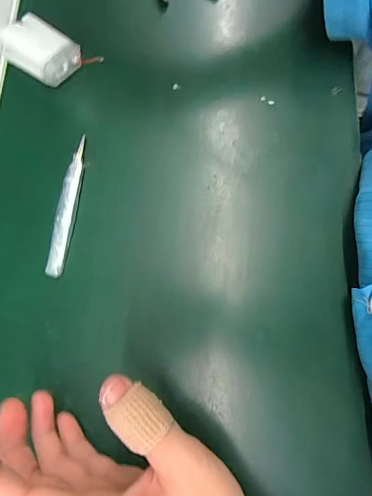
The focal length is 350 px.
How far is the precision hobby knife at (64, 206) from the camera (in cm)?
26.9
